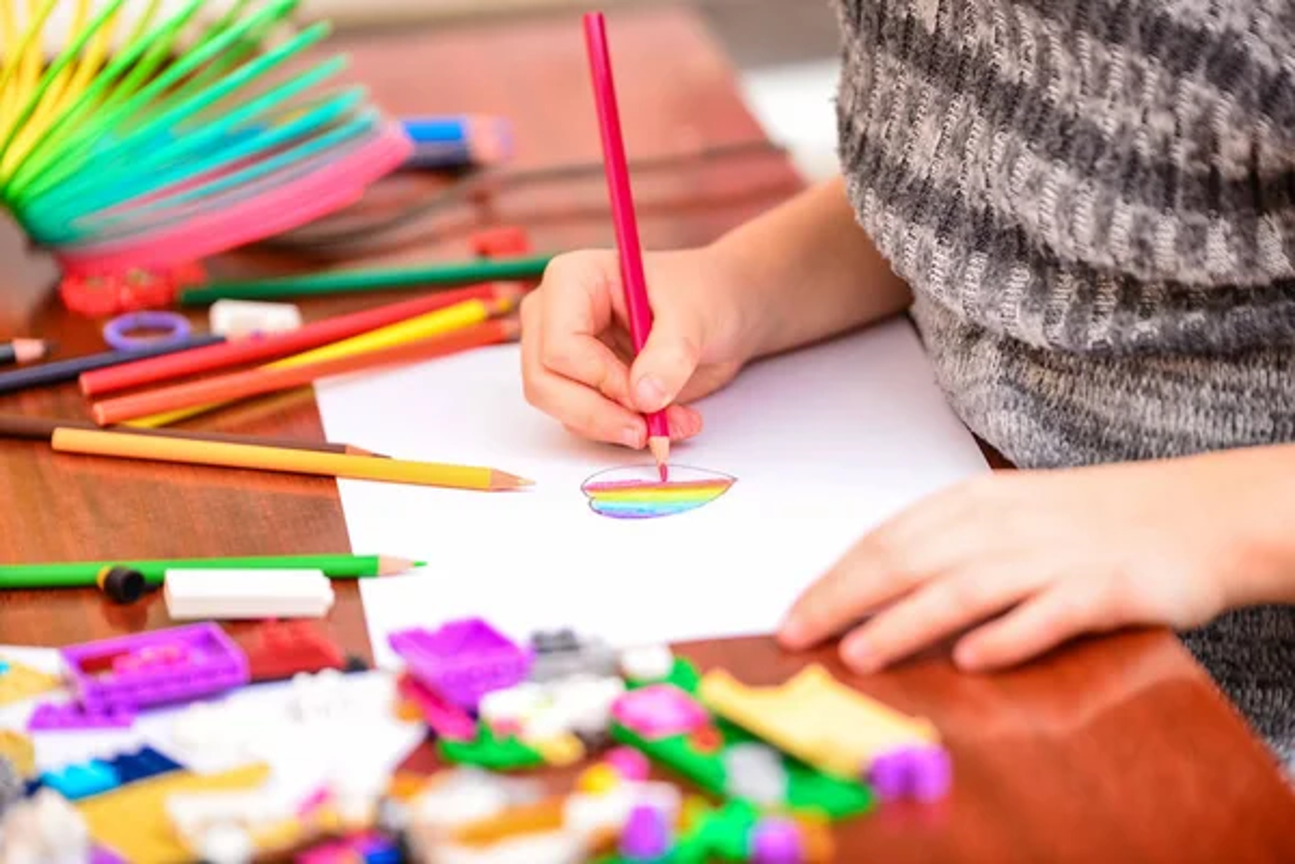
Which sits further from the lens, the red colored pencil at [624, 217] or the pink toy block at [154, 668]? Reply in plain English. Ranking the pink toy block at [154, 668] and the red colored pencil at [624, 217] by depth, the farther comes out as the red colored pencil.
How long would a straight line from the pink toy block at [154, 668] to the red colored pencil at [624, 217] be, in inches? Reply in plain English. In the real scene, the pink toy block at [154, 668] and the red colored pencil at [624, 217] are separated by 10 inches, point to point.
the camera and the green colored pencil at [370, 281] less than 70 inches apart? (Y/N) Y
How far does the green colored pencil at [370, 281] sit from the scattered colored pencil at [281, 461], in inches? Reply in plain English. The straight-line distance between the scattered colored pencil at [281, 461] and the green colored pencil at [370, 281] is 8 inches.
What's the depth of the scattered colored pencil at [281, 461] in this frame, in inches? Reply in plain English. The depth of the scattered colored pencil at [281, 461] is 40 inches.
